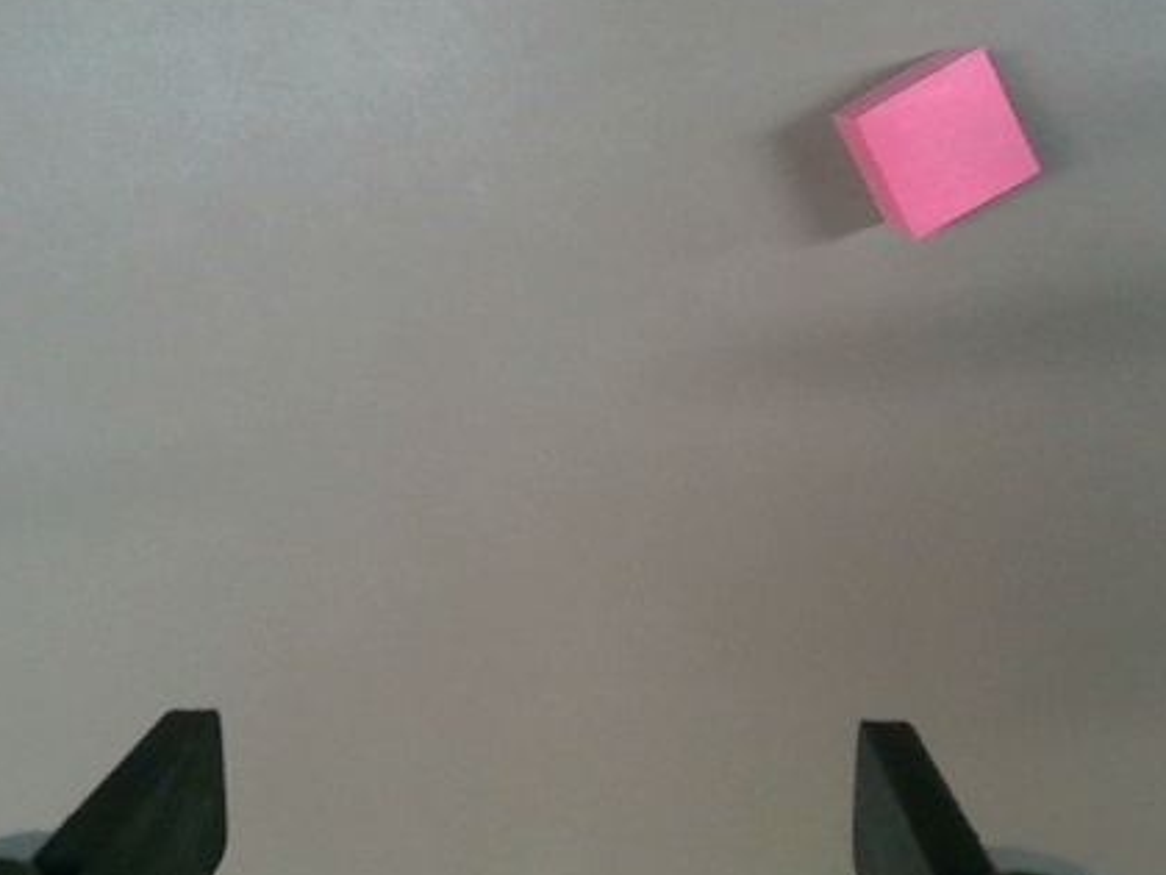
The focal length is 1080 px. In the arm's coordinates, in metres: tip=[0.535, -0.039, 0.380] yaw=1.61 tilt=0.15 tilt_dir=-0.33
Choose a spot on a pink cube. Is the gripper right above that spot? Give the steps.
Pink cube: at (936, 137)
Where the gripper would land: (630, 321)
Gap right in the image: about 0.132 m
Gap up in the image: about 0.089 m
Image right, in the arm's axes = (cos(yaw), sin(yaw)) = (cos(1.61), sin(1.61)) = (-0.039, 0.999)
Image up, in the arm's axes = (-sin(yaw), cos(yaw)) = (-0.999, -0.039)
Move = gap right * image right + gap up * image up = 0.132 * (-0.039, 0.999) + 0.089 * (-0.999, -0.039) = (-0.094, 0.128) m
Goal = tip + move = (0.535, -0.039) + (-0.094, 0.128) = (0.441, 0.089) m
Distance to move = sqrt((-0.094)^2 + 0.128^2) = 0.159 m
Lined up (within 0.02 m)? 0.159 >= 0.02, so no
